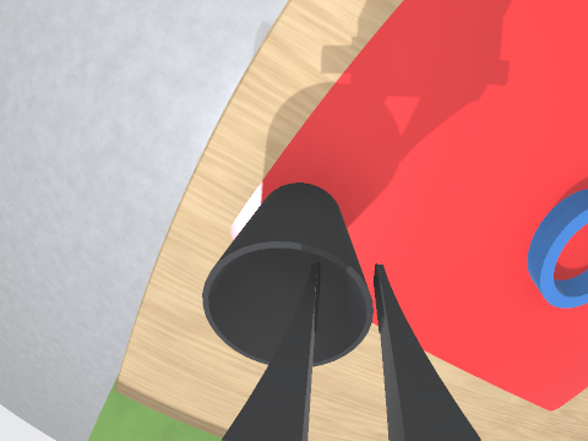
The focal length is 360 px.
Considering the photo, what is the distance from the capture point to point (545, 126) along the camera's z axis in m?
0.188

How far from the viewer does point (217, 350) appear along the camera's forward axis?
313 mm

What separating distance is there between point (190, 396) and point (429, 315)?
0.898 feet

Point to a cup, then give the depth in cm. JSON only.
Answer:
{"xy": [281, 276], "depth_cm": 22.8}

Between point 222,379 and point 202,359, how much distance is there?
0.108 feet

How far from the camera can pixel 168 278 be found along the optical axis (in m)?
0.276

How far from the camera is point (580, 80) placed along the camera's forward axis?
168mm

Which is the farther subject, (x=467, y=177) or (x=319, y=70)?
(x=467, y=177)

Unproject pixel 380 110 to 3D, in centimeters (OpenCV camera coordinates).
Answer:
(5.0, -6.5, 19.9)

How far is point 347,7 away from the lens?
0.566ft

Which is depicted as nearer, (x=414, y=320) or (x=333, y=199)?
(x=333, y=199)

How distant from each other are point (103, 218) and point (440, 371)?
1417 millimetres

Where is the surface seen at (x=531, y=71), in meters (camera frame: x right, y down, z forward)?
(0.145, -0.094, 0.173)

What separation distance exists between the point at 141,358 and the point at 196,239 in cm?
17.8

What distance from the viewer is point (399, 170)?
0.215 meters

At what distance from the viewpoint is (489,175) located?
0.688 feet

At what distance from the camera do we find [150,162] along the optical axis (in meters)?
1.216
